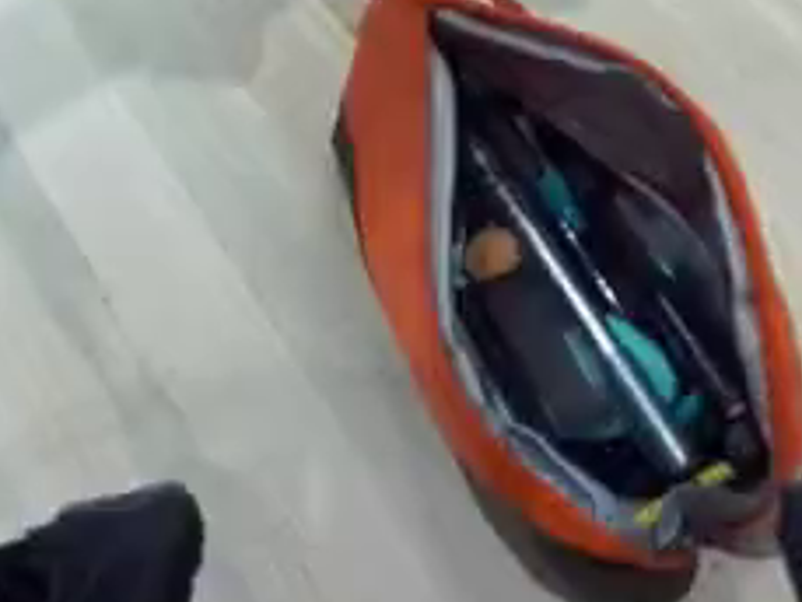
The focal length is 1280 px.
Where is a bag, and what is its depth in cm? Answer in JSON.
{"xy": [485, 85], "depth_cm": 44.2}
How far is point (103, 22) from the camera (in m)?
0.535
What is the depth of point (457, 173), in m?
0.402
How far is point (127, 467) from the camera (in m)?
0.454
